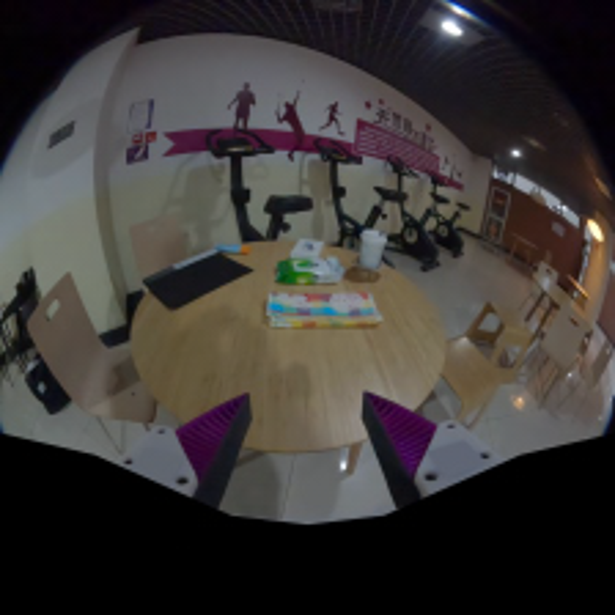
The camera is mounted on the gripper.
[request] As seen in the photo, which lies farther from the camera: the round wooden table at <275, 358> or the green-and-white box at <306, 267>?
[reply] The green-and-white box
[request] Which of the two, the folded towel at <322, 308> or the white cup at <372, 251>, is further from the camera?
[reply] The white cup
